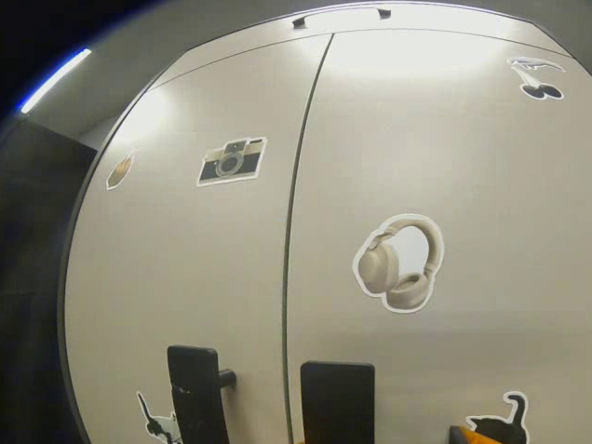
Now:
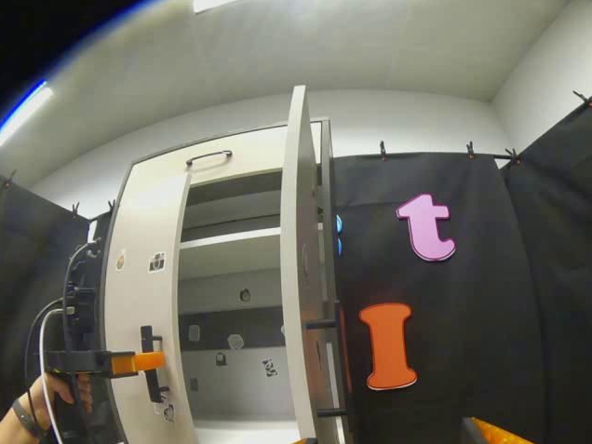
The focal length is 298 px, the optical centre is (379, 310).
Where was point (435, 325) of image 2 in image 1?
out of view
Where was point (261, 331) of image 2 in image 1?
hidden
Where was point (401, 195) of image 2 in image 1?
hidden
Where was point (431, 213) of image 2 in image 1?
out of view
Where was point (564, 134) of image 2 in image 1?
out of view
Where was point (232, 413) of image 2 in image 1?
out of view
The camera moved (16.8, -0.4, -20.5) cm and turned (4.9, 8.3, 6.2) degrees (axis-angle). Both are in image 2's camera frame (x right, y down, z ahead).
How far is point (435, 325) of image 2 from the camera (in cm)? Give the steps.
Match in image 1: out of view, so can't triangulate
Estimated depth ~ 60.0 cm
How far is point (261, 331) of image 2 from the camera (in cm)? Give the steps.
Match in image 1: hidden, so can't triangulate
Estimated depth ~ 49.8 cm
